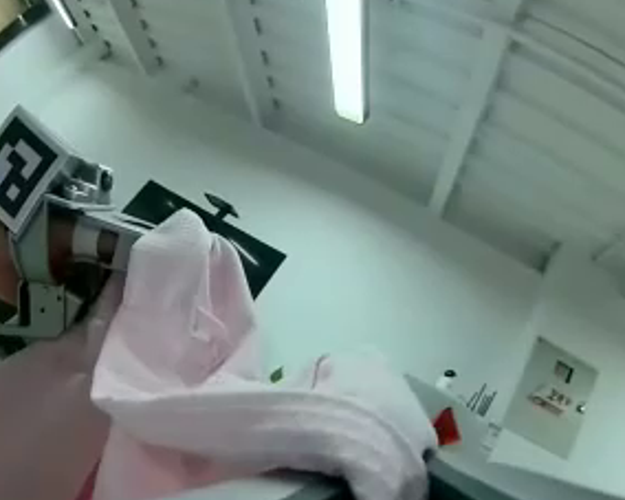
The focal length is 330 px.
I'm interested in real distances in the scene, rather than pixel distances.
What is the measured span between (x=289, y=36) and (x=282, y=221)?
4.159ft

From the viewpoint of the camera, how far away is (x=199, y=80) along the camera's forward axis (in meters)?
3.297

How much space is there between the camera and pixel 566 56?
914 millimetres

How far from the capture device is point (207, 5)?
234.0 cm

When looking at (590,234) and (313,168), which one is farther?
(313,168)

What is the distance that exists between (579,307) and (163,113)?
3870 mm

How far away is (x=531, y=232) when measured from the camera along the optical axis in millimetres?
2007

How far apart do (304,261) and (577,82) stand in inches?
72.99

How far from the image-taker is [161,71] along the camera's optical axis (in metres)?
3.579

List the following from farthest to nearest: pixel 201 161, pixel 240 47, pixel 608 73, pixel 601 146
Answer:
1. pixel 201 161
2. pixel 240 47
3. pixel 601 146
4. pixel 608 73

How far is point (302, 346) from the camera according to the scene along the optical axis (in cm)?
196.8

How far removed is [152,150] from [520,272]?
10.442ft

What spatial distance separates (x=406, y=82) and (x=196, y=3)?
73.90 inches

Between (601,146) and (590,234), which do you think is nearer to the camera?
(601,146)

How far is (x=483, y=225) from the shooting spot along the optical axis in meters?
2.187

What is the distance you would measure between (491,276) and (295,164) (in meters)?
1.705

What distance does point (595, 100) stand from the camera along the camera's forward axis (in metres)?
1.105

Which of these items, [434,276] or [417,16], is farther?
[434,276]

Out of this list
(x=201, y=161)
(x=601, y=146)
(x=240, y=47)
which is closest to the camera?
(x=601, y=146)

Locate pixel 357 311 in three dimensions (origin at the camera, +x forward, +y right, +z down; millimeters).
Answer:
(2019, 273, 382)

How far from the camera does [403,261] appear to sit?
7.004 ft

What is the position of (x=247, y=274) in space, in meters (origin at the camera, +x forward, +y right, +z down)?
(1.639, -0.316, 0.115)

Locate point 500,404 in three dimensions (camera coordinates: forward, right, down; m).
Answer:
(1.446, 0.971, 0.822)
